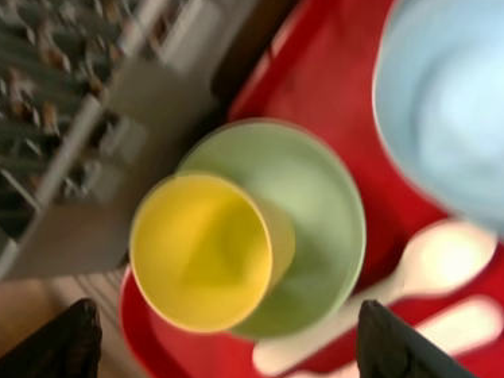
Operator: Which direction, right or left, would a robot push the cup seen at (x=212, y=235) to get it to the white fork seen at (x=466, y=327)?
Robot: right
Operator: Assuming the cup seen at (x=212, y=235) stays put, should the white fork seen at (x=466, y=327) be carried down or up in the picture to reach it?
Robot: up
